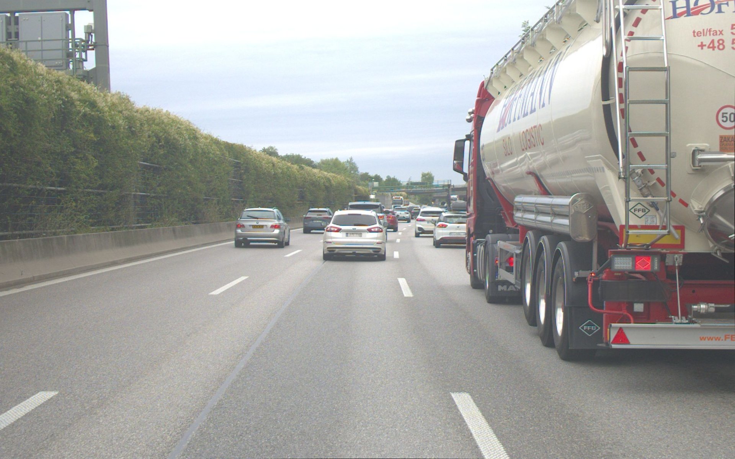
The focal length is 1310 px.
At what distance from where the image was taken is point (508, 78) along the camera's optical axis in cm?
2102

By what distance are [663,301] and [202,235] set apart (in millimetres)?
39205

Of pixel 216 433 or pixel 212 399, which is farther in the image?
pixel 212 399

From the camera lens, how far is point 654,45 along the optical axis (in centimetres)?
953

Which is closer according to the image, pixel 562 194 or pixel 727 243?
pixel 727 243

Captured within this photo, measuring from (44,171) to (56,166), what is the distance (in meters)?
0.90

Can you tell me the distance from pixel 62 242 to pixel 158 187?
50.6ft

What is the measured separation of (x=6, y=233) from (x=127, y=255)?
897cm

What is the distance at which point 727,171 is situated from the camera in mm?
9821

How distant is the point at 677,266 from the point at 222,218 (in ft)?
152

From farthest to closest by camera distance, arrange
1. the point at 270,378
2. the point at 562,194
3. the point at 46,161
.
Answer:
the point at 46,161, the point at 562,194, the point at 270,378

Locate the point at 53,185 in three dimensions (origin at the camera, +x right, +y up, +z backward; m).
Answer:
(-7.04, 0.89, -29.65)

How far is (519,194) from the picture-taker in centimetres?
2057

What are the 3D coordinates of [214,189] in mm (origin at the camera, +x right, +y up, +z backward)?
(-6201, 1466, -53987)

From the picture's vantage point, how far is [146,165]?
3897 cm

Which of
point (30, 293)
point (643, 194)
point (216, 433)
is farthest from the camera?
point (30, 293)

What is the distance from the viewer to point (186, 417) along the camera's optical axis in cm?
958

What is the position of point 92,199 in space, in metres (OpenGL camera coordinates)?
(-6.97, 0.65, -33.46)

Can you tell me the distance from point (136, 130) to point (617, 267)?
27.5 metres

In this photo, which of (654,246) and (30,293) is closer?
(654,246)

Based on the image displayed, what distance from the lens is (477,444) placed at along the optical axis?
8.54 meters

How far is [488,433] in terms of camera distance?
8.97 metres

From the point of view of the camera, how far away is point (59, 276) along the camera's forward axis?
88.1ft
